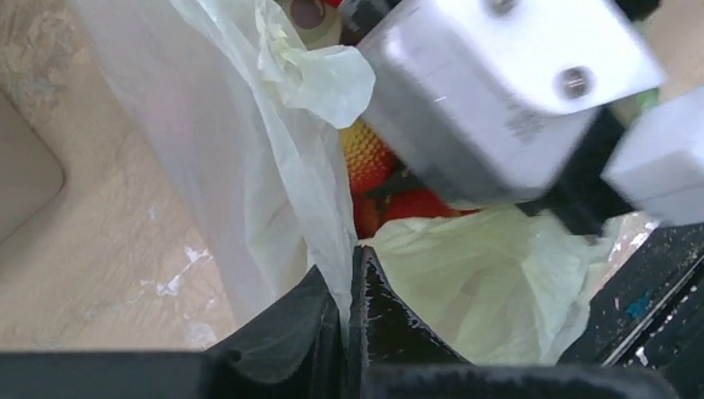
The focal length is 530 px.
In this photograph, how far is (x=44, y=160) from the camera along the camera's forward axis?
0.32m

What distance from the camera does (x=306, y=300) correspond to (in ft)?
0.33

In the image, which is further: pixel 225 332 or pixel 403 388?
pixel 225 332

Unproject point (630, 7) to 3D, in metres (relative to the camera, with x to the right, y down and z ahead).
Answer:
(0.084, -0.058, 0.150)

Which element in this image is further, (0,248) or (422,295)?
(0,248)

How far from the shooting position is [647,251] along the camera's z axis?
0.32 metres

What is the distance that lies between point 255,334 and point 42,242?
31.9 centimetres

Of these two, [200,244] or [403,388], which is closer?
[403,388]

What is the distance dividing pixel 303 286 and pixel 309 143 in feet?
0.12

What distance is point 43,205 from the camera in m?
0.34

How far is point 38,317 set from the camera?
13.65 inches

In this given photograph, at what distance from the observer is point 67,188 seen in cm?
34.7

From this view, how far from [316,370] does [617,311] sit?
11.83 inches

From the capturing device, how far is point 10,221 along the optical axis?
31.9 cm

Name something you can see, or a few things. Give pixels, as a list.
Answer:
- film (348,269)

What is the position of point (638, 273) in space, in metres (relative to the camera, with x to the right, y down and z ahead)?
(0.179, 0.046, 0.318)

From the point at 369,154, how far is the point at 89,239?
8.64 inches

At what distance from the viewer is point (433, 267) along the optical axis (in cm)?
21.8
